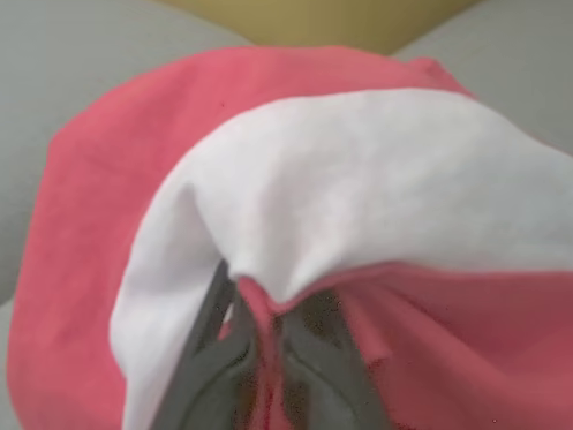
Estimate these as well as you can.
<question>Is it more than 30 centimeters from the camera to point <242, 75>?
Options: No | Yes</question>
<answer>No</answer>
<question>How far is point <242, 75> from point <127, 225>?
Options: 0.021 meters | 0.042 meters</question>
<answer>0.042 meters</answer>
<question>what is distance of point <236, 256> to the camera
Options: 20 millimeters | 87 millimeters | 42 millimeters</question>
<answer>87 millimeters</answer>
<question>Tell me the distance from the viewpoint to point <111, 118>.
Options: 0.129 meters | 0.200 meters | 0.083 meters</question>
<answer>0.129 meters</answer>
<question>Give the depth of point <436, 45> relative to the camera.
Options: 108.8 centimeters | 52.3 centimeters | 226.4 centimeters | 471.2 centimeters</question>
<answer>52.3 centimeters</answer>
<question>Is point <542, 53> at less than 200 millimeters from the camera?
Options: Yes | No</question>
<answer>No</answer>
